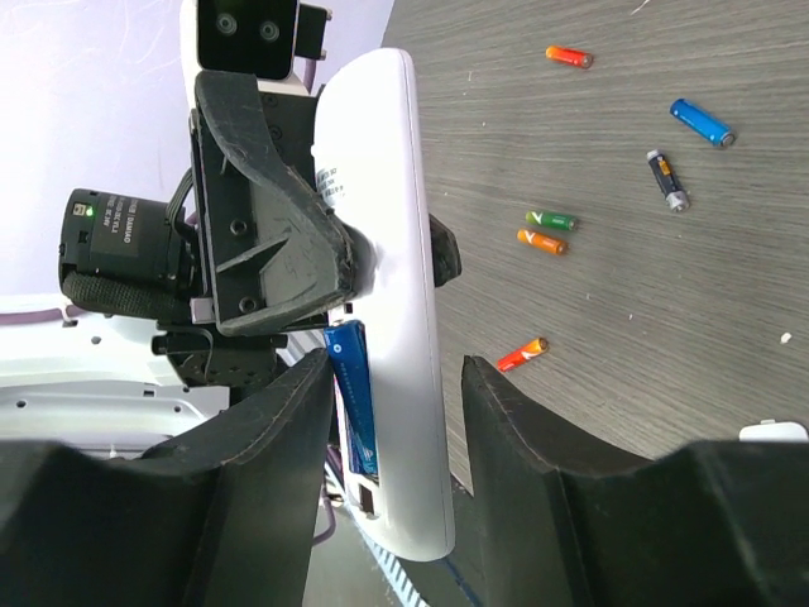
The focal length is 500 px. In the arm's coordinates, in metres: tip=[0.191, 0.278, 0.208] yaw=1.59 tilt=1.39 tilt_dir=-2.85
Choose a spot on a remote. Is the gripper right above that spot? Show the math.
Remote: pixel (395, 278)
Spot straight below the gripper: (715, 416)
Offset right in the image ≈ 0.023 m, after correcting for the viewing angle (in raw pixels, the point is left of the landing spot)
Offset up in the image ≈ 0.016 m
Image right, in the arm's axes = (cos(yaw), sin(yaw)) = (cos(1.59), sin(1.59)) = (-0.019, 1.000)
Image up, in the arm's axes = (-sin(yaw), cos(yaw)) = (-1.000, -0.019)
Move = offset right * image right + offset up * image up = 0.023 * (-0.019, 1.000) + 0.016 * (-1.000, -0.019) = (-0.016, 0.023) m
New position = tip + move = (0.191, 0.278) + (-0.016, 0.023) = (0.175, 0.301) m
Length of the move = sqrt((-0.016)^2 + 0.023^2) = 0.028 m
Lined up (within 0.02 m)? 0.028 >= 0.02, so no
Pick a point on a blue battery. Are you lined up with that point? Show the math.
Blue battery: pixel (350, 392)
Spot straight below the gripper: (715, 416)
Offset right in the image ≈ 0.001 m
Offset up in the image ≈ -0.011 m, after correcting for the viewing angle (in raw pixels, the point is above the landing spot)
Image right, in the arm's axes = (cos(yaw), sin(yaw)) = (cos(1.59), sin(1.59)) = (-0.019, 1.000)
Image up, in the arm's axes = (-sin(yaw), cos(yaw)) = (-1.000, -0.019)
Move = offset right * image right + offset up * image up = 0.001 * (-0.019, 1.000) + (-0.011) * (-1.000, -0.019) = (0.011, 0.001) m
New position = tip + move = (0.191, 0.278) + (0.011, 0.001) = (0.202, 0.279) m
Length of the move = sqrt(0.011^2 + 0.001^2) = 0.011 m
Lined up (within 0.02 m)? 0.011 < 0.02, so yes
